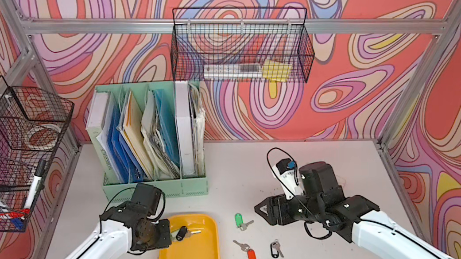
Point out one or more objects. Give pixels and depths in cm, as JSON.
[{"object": "yellow sticky note pad", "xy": [272, 70], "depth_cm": 93.1}, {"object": "green file organizer rack", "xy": [149, 137], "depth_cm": 93.3}, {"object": "white binder in rack", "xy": [184, 128], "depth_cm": 95.4}]
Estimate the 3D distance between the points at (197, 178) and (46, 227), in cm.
51.6
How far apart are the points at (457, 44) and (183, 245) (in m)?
0.96
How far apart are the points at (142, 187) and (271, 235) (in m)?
0.46
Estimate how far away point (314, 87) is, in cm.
110.1
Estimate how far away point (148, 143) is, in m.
0.95
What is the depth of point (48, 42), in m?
0.96
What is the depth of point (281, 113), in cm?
118.1
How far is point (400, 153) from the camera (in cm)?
117.7
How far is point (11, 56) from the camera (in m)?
0.90
